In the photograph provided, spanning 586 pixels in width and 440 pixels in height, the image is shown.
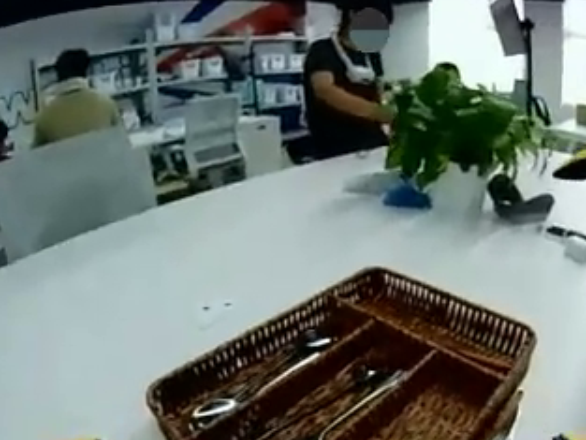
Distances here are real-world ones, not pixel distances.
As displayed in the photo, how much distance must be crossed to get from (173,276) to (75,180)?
1.915 ft

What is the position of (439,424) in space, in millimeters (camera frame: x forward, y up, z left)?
(318, -190, -138)

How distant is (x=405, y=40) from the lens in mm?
5863

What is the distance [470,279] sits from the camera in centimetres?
57.7

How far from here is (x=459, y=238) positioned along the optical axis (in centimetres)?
73.0

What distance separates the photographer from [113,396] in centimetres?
38.7

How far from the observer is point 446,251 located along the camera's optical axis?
675 millimetres

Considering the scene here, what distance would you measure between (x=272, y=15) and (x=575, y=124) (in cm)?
466.2

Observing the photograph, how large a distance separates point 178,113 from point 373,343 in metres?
5.555

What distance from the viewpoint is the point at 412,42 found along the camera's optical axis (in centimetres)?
576.4

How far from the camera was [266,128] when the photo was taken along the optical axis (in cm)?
322.9

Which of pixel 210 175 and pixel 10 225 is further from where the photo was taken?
pixel 210 175

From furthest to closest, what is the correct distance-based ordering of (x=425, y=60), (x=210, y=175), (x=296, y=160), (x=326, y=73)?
(x=425, y=60) → (x=210, y=175) → (x=296, y=160) → (x=326, y=73)

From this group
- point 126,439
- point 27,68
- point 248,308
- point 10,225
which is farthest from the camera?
point 27,68

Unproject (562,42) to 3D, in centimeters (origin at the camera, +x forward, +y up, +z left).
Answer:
(403.4, 258.1, -353.6)

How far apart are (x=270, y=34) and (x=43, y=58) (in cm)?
343.8

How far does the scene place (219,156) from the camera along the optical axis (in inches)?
117.20

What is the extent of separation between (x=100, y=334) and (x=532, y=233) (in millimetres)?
838

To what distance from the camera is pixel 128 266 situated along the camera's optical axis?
0.714 m

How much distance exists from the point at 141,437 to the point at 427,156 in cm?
71.7

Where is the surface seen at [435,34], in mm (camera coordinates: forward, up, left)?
(5408, 2969, -2140)

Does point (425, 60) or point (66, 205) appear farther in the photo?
point (425, 60)

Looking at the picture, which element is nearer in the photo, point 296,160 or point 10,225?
point 10,225
